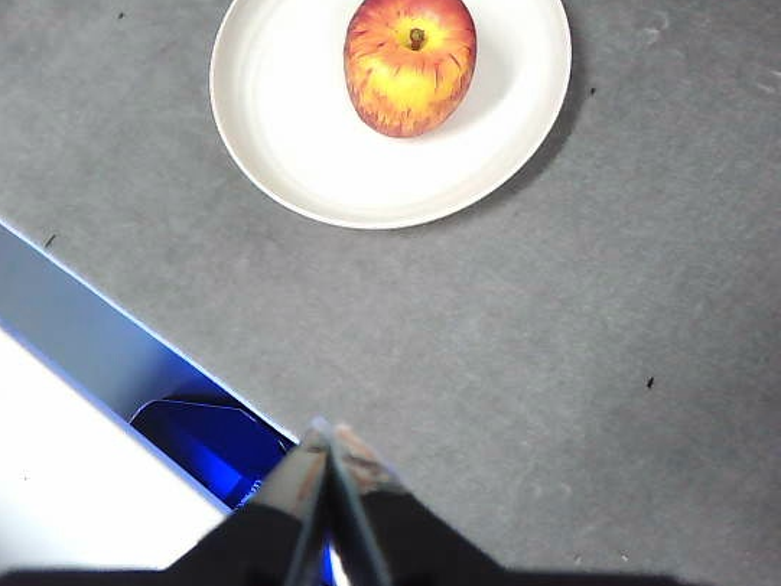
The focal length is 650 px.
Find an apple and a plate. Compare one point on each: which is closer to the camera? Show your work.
Apple: pixel (412, 55), depth ≈ 31.7 cm
Plate: pixel (290, 117), depth ≈ 39.1 cm
Depths: 31.7 < 39.1
Closer: apple
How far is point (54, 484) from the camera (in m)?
0.385
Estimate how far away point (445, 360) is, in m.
0.348
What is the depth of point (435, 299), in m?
0.357
